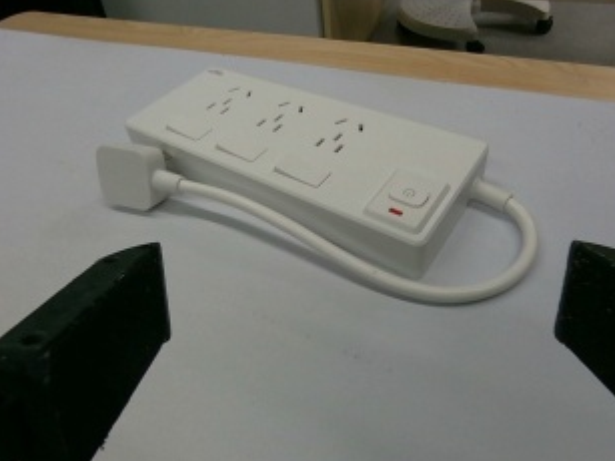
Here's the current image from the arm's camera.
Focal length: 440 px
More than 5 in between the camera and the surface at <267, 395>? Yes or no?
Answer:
yes
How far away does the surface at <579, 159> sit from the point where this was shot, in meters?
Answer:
0.252
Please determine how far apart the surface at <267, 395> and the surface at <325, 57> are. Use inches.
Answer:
13.5
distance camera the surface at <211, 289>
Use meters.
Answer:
0.214
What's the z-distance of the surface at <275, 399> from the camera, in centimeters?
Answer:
17.2
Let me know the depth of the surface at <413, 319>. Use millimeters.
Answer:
190
